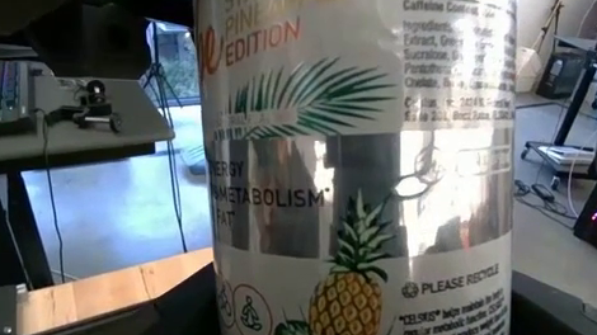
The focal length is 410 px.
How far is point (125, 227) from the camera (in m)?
2.203
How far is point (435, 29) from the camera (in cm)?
6.1
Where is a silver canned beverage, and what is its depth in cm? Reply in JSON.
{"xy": [357, 57], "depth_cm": 6.0}
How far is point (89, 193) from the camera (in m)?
2.439
